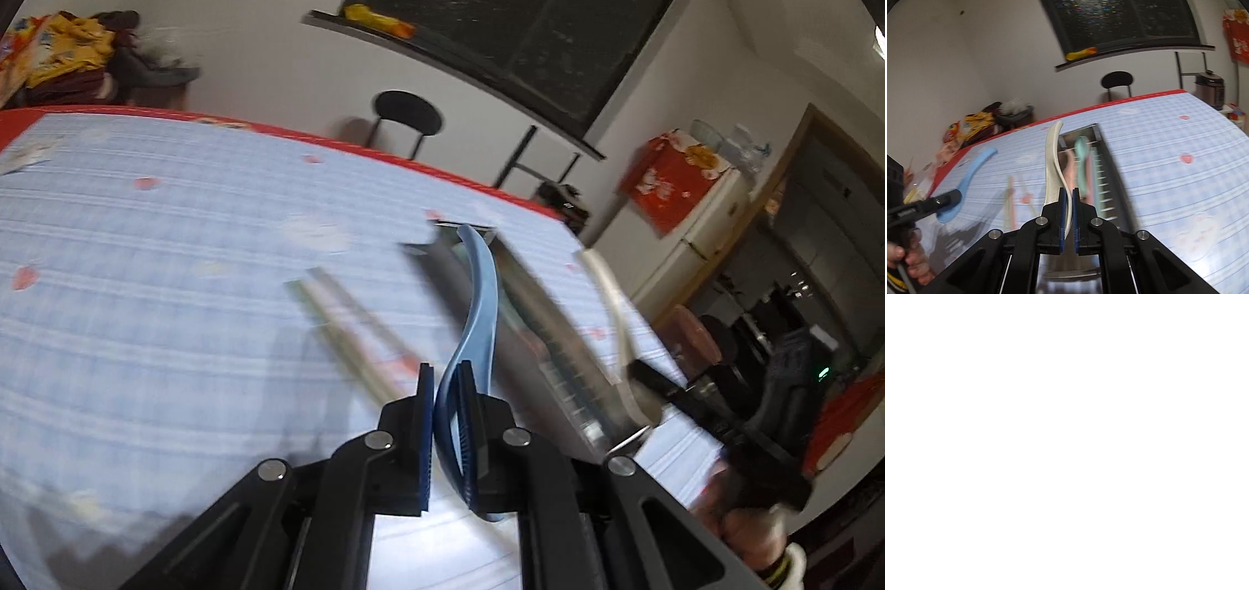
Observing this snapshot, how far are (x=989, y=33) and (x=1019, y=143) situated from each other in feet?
4.26

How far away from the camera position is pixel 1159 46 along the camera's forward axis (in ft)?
2.86

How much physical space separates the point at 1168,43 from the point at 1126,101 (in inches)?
39.60

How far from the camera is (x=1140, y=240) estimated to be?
0.06m

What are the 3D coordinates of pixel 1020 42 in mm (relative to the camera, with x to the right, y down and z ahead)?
(-412, -917, 1044)

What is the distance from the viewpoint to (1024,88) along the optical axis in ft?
4.19

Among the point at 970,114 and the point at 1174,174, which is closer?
the point at 1174,174

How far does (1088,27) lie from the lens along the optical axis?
1.00 m

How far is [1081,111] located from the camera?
0.55 m

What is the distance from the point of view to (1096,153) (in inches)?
11.89

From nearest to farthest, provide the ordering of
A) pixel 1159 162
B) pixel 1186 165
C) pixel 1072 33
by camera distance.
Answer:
pixel 1186 165 → pixel 1159 162 → pixel 1072 33

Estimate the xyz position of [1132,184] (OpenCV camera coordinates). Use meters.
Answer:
(0.097, 0.055, 0.210)

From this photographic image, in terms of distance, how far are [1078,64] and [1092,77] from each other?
0.16m

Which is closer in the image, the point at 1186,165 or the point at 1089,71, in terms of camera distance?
the point at 1186,165

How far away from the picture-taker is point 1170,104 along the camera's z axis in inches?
14.69

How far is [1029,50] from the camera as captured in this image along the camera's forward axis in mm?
1084

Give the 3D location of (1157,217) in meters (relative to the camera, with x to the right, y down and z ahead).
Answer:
(0.110, 0.086, 0.148)

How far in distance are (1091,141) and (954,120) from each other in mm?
1139

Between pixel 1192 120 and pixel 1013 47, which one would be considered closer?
pixel 1192 120

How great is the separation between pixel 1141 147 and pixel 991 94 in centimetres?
149.8

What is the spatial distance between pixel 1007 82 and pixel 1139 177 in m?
1.41

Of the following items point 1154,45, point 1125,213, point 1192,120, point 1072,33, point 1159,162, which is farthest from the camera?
point 1072,33

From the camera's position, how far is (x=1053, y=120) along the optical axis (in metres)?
0.57
